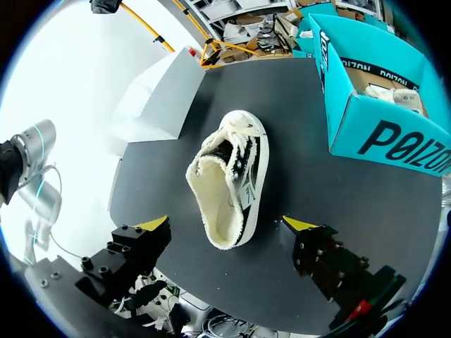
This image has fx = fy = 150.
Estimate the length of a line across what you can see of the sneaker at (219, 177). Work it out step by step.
Real size ≈ 12.5 cm
Endpoints: (186, 171), (262, 185)
Size in pixels = sqrt((262 - 186)^2 + (185 - 171)^2) = 77 px
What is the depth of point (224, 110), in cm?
36.2
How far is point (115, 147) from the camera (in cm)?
120.3
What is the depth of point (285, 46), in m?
1.06
